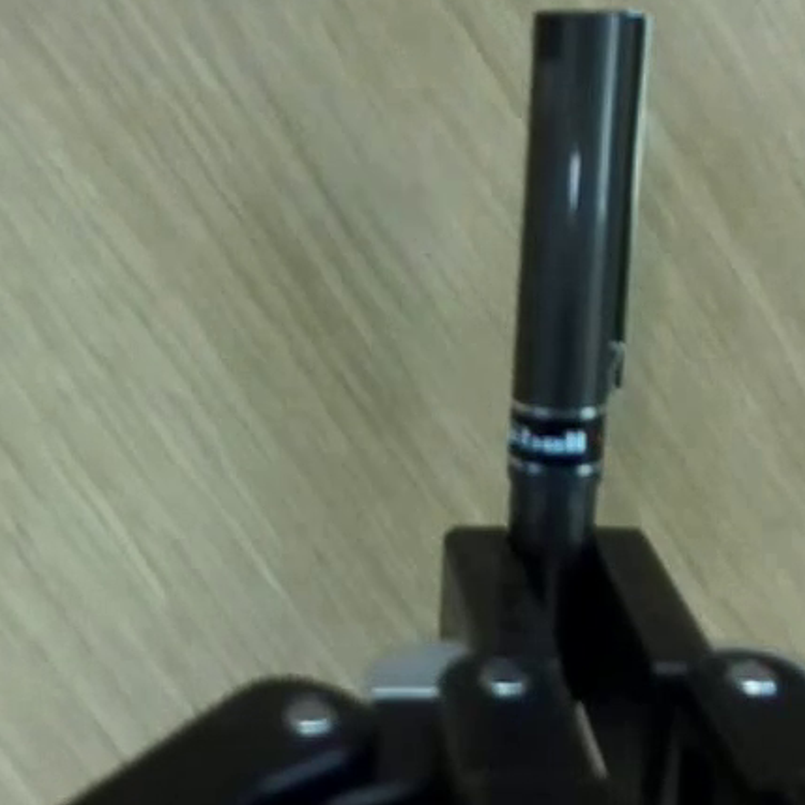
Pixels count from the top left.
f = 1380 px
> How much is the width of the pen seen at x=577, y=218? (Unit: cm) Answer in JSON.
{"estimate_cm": 1.2}
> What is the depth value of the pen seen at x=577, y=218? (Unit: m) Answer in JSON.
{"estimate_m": 0.146}
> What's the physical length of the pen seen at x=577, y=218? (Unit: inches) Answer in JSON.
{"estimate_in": 2.5}
